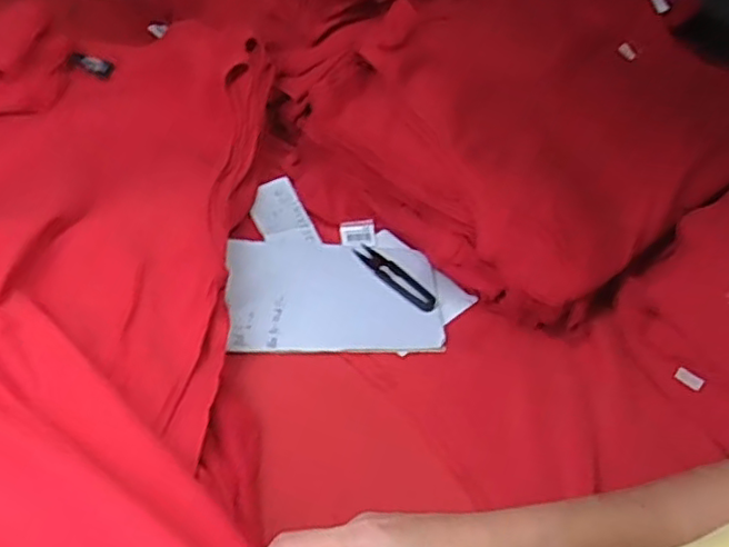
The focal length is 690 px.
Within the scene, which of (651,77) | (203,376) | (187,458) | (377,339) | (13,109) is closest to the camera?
(187,458)

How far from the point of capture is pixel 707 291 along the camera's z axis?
1.963 feet

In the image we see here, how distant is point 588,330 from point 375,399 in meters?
0.206

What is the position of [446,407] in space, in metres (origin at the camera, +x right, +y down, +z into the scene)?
(0.068, 0.112, 0.575)

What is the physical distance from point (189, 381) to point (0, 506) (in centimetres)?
14.7

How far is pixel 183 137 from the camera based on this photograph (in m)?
0.669

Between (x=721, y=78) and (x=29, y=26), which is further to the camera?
(x=721, y=78)

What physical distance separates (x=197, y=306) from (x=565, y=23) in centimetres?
56.6

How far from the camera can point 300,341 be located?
0.589 m

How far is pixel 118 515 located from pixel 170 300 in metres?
0.187

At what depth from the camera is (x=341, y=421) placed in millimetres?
564

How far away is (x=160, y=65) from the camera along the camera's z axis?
0.742 metres

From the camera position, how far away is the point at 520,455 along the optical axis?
56.3 centimetres

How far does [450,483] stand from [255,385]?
17.7 centimetres

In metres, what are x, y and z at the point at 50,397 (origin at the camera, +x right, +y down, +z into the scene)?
(-0.195, 0.077, 0.438)

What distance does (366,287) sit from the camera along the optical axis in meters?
0.636

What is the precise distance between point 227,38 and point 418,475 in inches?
18.04

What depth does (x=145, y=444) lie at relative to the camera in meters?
0.432

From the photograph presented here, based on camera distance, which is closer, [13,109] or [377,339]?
[377,339]

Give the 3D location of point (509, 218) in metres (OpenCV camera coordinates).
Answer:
(0.130, -0.049, 0.618)

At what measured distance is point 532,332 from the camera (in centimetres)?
61.3

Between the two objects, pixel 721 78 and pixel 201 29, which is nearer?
pixel 201 29

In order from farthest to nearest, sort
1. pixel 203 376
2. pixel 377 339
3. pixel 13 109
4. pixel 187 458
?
pixel 13 109 → pixel 377 339 → pixel 203 376 → pixel 187 458
